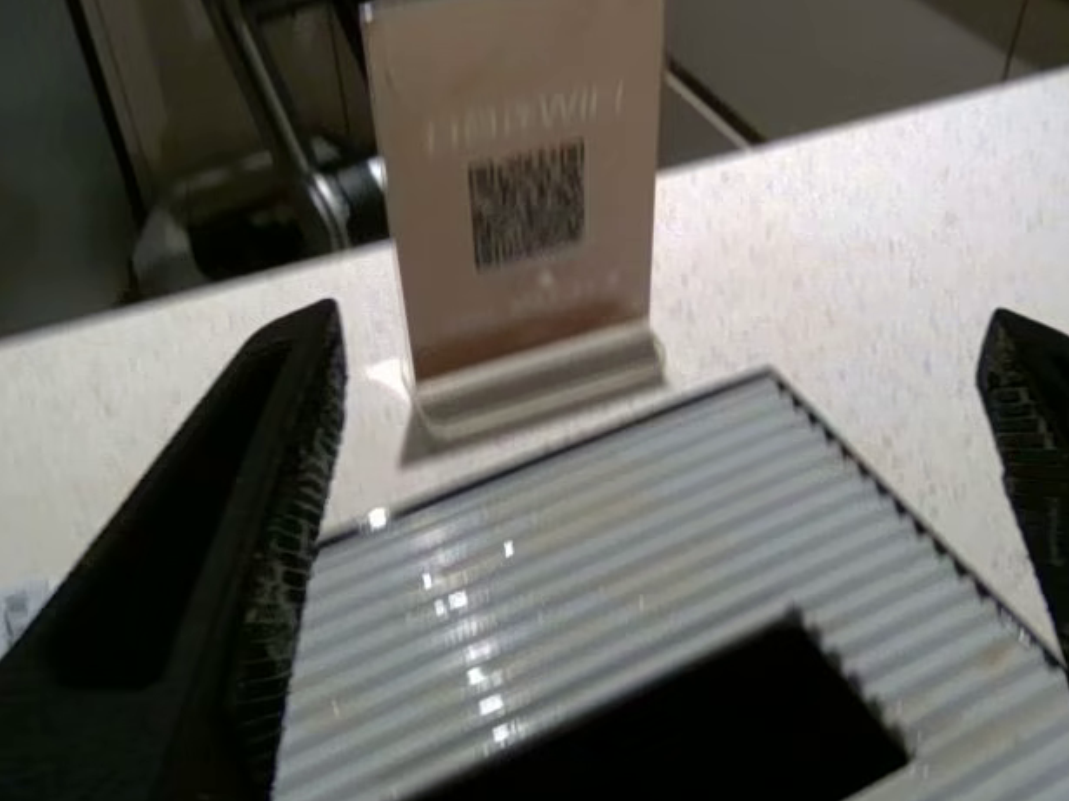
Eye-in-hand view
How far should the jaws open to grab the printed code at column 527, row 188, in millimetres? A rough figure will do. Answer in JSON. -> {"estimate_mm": 42}
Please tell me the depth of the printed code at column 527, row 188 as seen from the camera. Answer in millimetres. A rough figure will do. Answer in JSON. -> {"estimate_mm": 393}
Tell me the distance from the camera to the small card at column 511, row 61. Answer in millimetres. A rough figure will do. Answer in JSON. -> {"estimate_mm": 359}
